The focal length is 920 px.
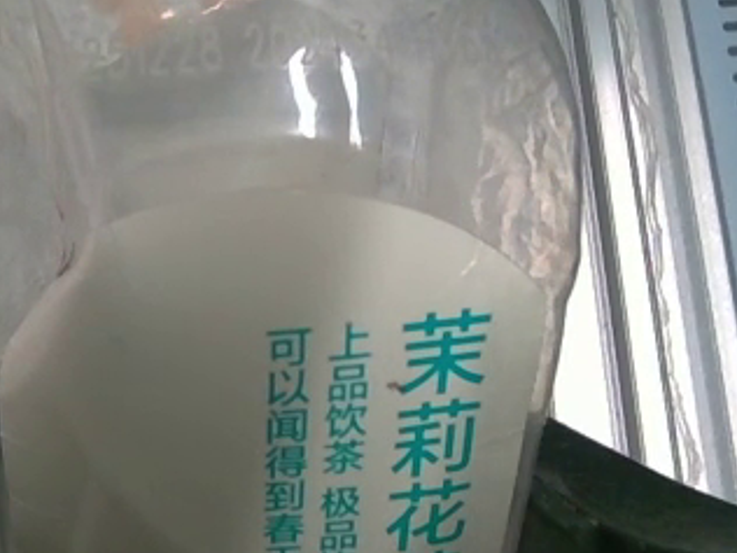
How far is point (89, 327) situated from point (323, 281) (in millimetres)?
17

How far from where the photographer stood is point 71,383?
2.66 inches

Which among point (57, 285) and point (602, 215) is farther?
point (602, 215)

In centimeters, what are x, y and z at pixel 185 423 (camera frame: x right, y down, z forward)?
(-1.4, 1.1, 6.9)

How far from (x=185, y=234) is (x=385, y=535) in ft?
0.106

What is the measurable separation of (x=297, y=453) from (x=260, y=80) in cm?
2.9

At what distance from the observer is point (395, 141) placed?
0.065m

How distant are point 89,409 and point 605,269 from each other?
0.317 meters

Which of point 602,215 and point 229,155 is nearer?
point 229,155

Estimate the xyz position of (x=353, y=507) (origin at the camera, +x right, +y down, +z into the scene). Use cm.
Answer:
(-0.1, 1.9, 7.5)

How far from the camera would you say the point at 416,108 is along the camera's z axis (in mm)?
67

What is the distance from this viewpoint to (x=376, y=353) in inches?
2.69

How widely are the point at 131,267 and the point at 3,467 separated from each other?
0.024m

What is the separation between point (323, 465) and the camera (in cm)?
7.2

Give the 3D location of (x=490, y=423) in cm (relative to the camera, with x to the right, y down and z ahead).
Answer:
(0.9, 1.2, 7.6)

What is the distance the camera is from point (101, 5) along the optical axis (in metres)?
0.063

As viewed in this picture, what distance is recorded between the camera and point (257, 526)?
2.92 inches

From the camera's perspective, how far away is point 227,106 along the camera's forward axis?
0.062 m

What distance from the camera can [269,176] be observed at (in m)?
0.061

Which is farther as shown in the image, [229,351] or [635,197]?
[635,197]
